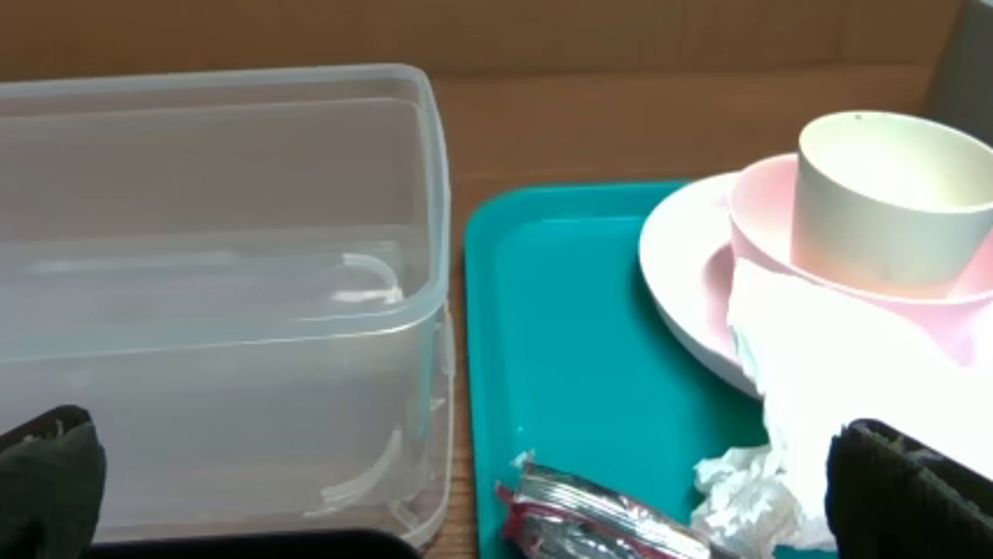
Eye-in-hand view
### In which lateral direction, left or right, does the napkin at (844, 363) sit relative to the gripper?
Right

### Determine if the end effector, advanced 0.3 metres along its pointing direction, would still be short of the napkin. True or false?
False

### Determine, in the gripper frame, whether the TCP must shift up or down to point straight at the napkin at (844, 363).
Down

